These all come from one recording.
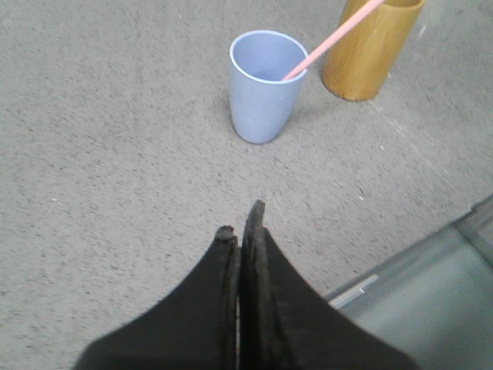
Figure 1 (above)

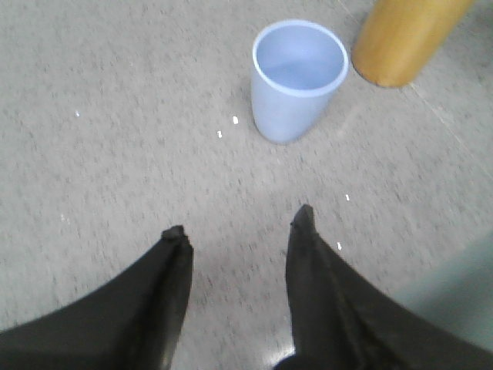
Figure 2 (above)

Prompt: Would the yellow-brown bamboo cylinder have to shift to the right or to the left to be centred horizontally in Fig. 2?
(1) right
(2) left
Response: (2)

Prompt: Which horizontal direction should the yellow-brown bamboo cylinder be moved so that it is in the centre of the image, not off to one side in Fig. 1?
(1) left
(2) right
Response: (1)

